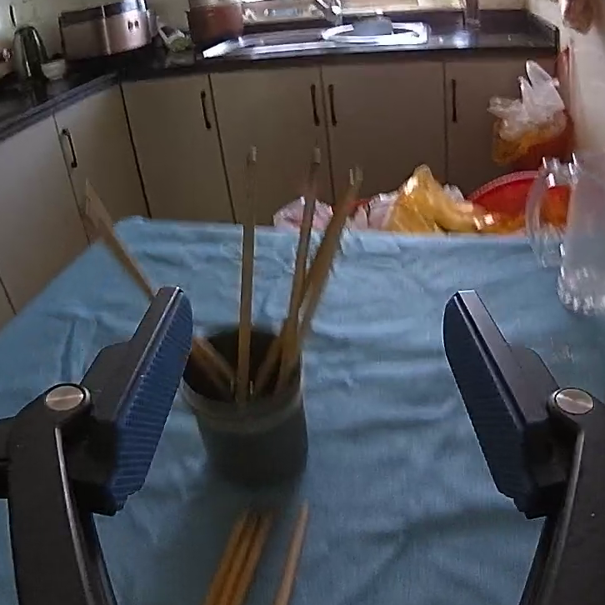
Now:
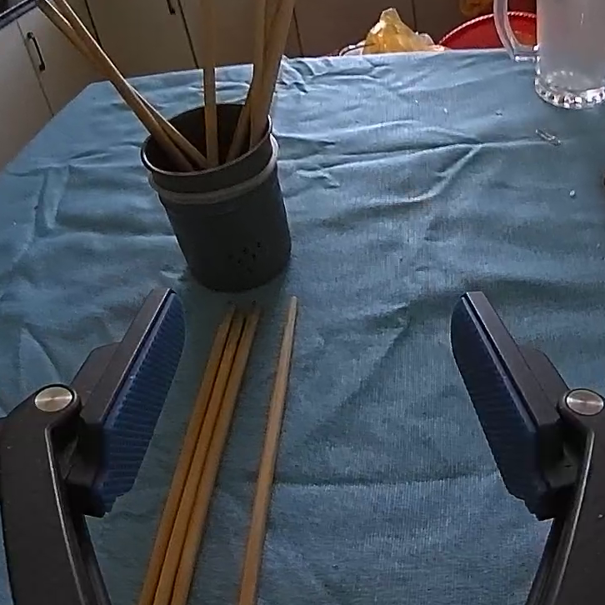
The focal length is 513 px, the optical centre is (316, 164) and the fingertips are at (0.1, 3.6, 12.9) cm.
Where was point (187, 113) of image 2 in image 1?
[223, 331]
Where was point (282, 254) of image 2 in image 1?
[299, 457]
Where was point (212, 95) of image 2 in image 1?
[247, 313]
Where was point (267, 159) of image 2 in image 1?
[293, 395]
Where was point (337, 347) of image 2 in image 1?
[340, 554]
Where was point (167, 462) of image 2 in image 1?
out of view
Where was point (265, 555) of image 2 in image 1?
out of view
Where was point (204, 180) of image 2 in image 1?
[233, 410]
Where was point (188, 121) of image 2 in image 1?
[224, 339]
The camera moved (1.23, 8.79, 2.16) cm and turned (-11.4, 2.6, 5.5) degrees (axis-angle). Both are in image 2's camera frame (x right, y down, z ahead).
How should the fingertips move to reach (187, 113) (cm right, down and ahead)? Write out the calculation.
Same point in image 1: (223, 331)
Lens distortion: too large to triangulate
Depth by eye ≈ 33.2 cm
Right of the camera ≈ -8.6 cm
Down from the camera ≈ -3.4 cm
From the fingertips = (right, down, depth) - fingertips = (-8.6, -3.4, 33.2) - (0.1, 3.6, 12.9) = (-8.7, -7.0, 20.3) cm
Would closing now pinch that exact spot? no
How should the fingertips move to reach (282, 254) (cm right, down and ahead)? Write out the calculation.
Same point in image 1: (299, 457)
Lens distortion: too large to triangulate
Depth by eye ≈ 33.9 cm
Right of the camera = (x - centre x) × depth / focal length = (282 - 316) × 33.9 / 513 = -2.2 cm
Down from the camera = (y - centre y) × depth / focal length = (254 - 164) × 33.9 / 513 = 5.9 cm
From the fingertips = (right, down, depth) - fingertips = (-2.2, 5.9, 33.9) - (0.1, 3.6, 12.9) = (-2.3, 2.3, 21.0) cm
Would closing now pinch that exact spot? no
